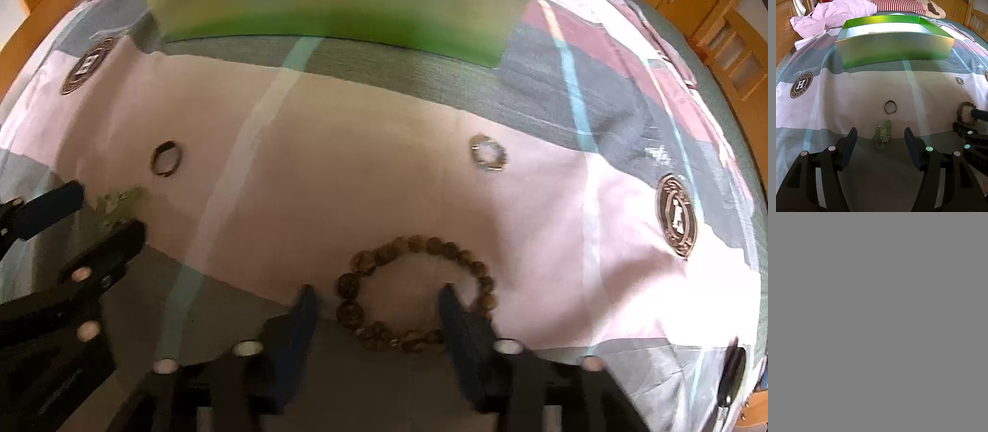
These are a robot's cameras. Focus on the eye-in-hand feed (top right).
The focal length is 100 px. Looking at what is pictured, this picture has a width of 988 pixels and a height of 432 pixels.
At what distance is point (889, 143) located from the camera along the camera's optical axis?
0.425 feet

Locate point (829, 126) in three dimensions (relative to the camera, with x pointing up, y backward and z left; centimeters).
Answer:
(-3.0, -12.7, 7.4)

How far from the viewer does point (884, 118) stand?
0.485 ft

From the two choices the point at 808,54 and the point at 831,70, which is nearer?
the point at 831,70

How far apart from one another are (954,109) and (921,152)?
0.13 m

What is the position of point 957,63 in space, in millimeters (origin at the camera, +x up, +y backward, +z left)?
(121, -214, -222)

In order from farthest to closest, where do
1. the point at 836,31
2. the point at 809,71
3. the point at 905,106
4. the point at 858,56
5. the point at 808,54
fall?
1. the point at 836,31
2. the point at 808,54
3. the point at 809,71
4. the point at 858,56
5. the point at 905,106

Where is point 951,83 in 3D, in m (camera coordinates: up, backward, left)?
(0.050, -0.179, -0.156)

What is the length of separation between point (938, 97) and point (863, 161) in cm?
16.2

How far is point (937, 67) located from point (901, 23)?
23.5cm

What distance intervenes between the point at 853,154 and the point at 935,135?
0.396 feet

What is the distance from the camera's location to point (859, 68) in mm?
202

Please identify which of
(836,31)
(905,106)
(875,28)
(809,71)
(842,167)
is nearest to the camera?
(842,167)

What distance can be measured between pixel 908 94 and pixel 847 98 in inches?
4.15

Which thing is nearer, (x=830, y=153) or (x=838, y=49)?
(x=830, y=153)

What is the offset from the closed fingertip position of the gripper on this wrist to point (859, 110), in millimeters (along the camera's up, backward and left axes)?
(25, -24, 33)

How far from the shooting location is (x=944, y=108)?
0.498 feet

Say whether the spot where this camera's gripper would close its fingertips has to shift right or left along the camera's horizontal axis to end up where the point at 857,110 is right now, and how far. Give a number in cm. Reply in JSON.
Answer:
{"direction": "left", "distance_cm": 3.5}

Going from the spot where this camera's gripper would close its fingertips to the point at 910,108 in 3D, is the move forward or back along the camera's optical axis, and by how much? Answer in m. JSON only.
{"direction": "forward", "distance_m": 0.023}

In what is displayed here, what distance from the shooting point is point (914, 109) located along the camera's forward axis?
0.15 meters

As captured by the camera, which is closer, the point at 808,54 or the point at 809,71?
the point at 809,71

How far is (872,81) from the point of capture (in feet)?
0.60

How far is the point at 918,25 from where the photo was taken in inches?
10.96

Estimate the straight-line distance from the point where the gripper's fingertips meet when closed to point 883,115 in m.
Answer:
0.03

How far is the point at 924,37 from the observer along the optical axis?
159mm

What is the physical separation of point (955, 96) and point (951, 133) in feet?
0.26

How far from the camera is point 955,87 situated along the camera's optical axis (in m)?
0.17
